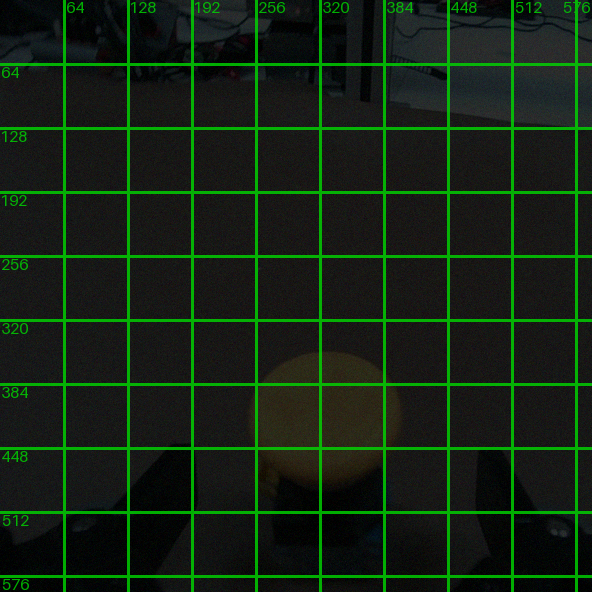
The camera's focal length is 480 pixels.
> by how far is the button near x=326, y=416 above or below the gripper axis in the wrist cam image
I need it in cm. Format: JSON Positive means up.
{"up_cm": 4}
